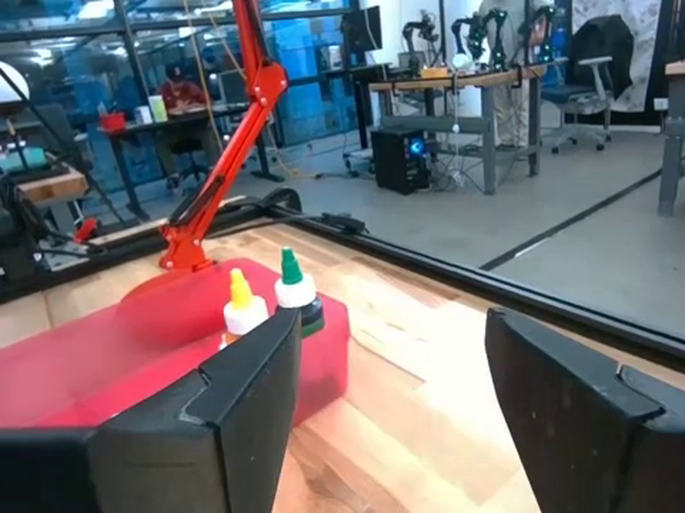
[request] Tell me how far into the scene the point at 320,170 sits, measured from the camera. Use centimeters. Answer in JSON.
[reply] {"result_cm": 453}
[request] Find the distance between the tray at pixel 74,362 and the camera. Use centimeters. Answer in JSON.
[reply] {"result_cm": 39}
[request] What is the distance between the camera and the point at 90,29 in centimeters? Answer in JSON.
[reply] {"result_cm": 350}
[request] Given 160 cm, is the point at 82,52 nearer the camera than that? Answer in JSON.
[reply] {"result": false}
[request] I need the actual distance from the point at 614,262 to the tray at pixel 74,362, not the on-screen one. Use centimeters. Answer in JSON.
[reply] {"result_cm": 227}
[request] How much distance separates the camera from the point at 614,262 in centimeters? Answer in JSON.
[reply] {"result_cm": 210}
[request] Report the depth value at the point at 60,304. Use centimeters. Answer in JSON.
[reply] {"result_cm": 60}
